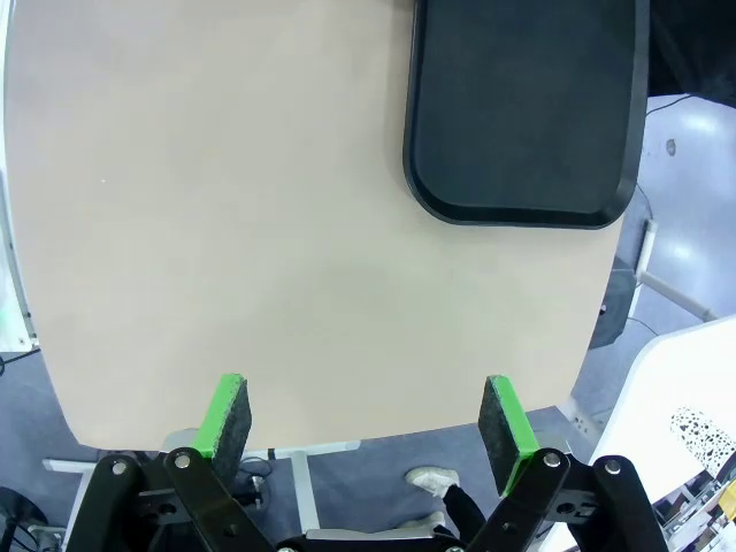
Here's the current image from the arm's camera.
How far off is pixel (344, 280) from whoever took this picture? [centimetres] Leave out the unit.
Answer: 34.9
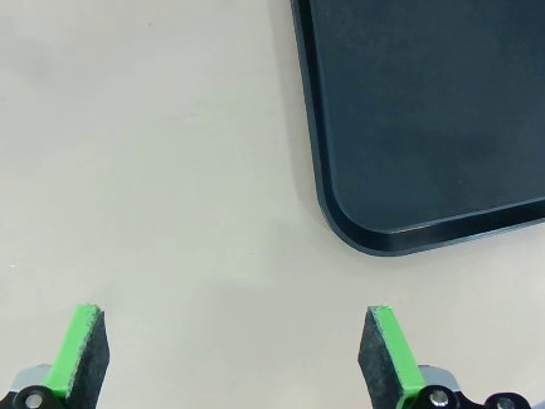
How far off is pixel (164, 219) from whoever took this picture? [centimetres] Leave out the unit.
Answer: 31.1
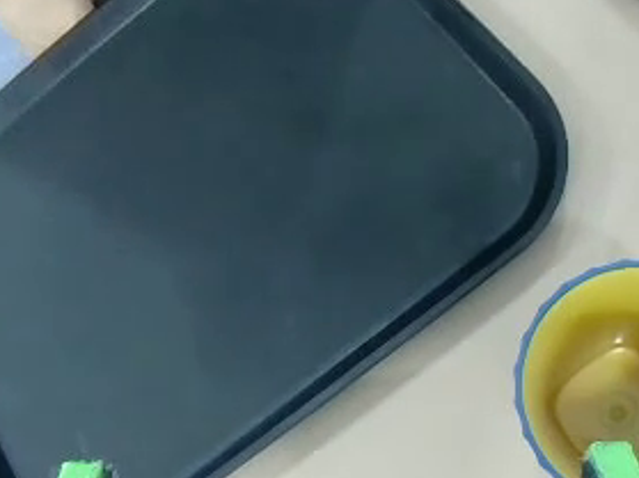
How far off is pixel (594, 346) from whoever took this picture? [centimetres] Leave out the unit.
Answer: 32.0
